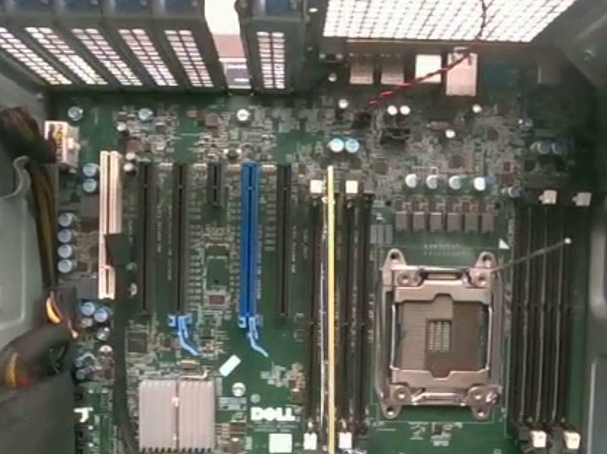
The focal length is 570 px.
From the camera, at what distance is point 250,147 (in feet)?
1.143

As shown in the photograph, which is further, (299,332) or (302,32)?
(299,332)

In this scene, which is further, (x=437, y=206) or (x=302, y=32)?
(x=437, y=206)

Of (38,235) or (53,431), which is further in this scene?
(38,235)

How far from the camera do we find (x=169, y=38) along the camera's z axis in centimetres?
26.5

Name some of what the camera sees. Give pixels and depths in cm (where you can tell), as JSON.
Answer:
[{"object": "mobo", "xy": [198, 300], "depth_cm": 34.3}, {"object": "CPU socket", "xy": [436, 331], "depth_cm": 34.4}, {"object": "ram", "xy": [330, 300]}]

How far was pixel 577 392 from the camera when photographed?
345 millimetres

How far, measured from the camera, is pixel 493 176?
0.352 m

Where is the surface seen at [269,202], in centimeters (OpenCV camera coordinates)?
(-2.1, -1.4, 34.7)

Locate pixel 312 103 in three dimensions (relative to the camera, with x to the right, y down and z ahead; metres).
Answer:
(0.006, -0.074, 0.352)

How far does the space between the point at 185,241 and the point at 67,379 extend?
0.102 metres

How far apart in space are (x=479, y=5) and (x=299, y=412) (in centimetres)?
24.1

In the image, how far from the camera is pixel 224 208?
346 millimetres

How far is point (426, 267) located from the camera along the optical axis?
34.5cm

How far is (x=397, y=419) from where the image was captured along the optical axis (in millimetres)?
342

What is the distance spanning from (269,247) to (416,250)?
0.089 m

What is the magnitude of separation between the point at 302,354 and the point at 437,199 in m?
0.125

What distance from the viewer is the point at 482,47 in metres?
0.325
